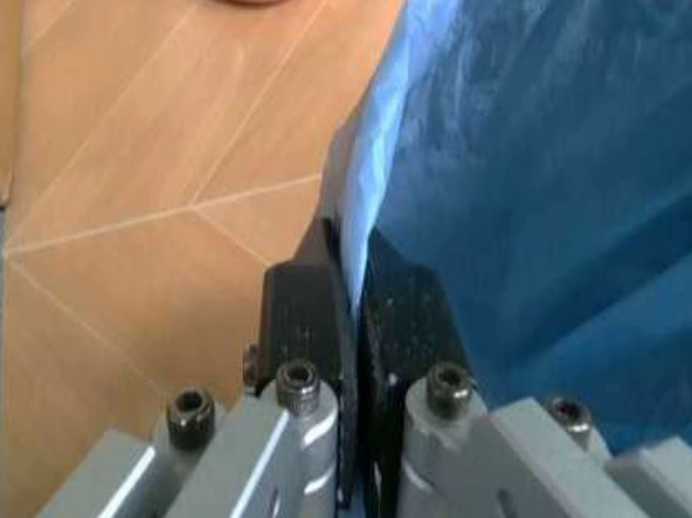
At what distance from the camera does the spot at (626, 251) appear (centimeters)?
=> About 24.2 cm from the camera.
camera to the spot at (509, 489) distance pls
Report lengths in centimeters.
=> The depth is 7.5 cm.
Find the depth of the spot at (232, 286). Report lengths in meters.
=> That's 0.536 m.
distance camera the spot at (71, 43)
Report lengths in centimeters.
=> It's 62.5 cm away.
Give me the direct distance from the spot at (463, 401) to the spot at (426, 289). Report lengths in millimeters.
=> Close to 28 mm.
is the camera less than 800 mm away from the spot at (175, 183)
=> yep
